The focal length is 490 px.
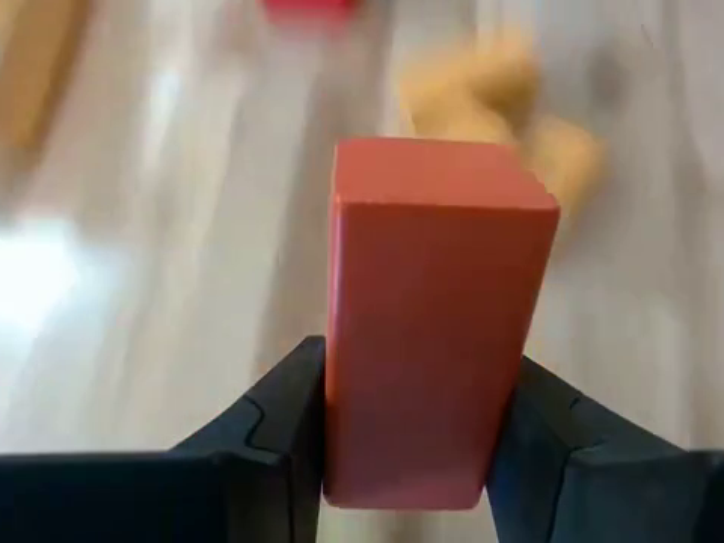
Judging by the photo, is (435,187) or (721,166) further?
(721,166)

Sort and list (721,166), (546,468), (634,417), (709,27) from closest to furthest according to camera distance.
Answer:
(546,468) < (634,417) < (721,166) < (709,27)

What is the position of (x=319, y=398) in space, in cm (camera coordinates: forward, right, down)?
(8.2, -0.7, 2.1)

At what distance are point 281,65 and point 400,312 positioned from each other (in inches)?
9.92

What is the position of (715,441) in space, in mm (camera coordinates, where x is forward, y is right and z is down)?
(175, 127, 61)

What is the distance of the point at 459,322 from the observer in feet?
0.241

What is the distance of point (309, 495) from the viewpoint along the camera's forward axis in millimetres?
80

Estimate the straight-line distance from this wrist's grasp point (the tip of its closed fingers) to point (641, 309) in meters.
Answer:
0.135

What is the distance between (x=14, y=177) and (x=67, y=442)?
0.178 metres

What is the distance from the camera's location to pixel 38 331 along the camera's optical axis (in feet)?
0.858

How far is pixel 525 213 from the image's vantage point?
66 millimetres

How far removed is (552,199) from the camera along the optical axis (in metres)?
0.070

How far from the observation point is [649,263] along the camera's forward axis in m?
0.201

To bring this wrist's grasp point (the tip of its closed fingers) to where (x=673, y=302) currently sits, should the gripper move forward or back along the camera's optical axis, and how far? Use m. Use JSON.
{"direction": "forward", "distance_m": 0.084}

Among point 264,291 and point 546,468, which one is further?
point 264,291

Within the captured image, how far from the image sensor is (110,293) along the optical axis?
25.8 cm

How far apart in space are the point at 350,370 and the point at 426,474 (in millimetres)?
27

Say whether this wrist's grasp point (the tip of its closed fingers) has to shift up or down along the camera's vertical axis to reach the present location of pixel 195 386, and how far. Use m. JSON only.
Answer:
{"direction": "down", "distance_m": 0.035}

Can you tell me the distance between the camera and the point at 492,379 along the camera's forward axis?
7.8 cm

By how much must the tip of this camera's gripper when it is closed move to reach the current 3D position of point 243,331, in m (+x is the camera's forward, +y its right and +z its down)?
(0.124, -0.065, 0.009)

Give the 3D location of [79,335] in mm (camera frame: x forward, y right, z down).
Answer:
(254, -150, 34)

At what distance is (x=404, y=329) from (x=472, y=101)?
174 mm

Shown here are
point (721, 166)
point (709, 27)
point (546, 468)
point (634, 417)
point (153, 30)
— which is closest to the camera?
point (546, 468)

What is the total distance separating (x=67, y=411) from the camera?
241 mm

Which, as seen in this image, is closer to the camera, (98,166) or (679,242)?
(679,242)

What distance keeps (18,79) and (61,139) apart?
1.59 inches

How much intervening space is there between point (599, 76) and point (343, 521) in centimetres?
23.2
